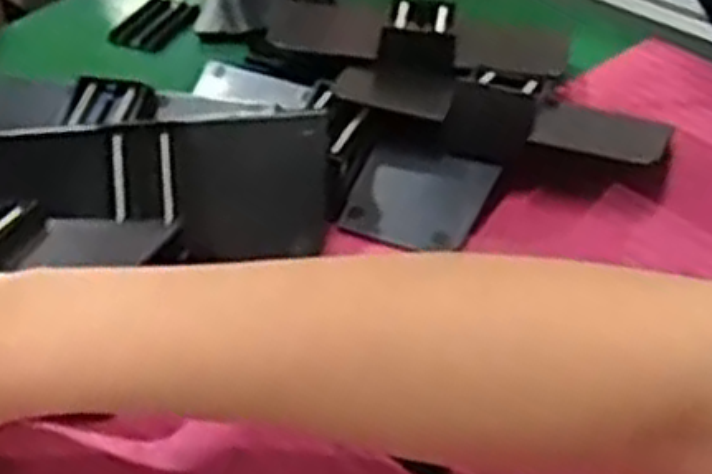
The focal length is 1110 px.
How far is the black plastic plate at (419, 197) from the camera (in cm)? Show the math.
Endpoints: (353, 180), (487, 214)
Physical span ≈ 6.6 cm
Span in pixels = √((487 - 353)² + (214 - 180)²) = 138 px
Depth = focal length · physical span / span in pixels = 1110 · 6.6 / 138 = 53.1 cm
